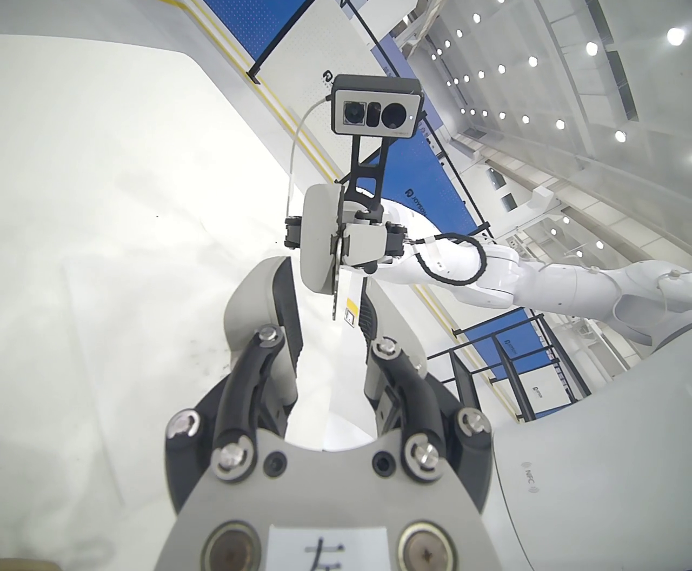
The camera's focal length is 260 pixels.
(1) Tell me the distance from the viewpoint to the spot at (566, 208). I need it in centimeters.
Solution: 486.3cm
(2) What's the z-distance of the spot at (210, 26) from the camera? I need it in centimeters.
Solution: 197.9cm
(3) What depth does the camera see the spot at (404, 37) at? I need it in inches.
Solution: 191.6in
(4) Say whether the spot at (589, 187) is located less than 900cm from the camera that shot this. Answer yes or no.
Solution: yes
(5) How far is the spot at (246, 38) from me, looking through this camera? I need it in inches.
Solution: 81.9in
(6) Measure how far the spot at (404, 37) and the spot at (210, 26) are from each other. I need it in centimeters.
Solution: 469.6cm
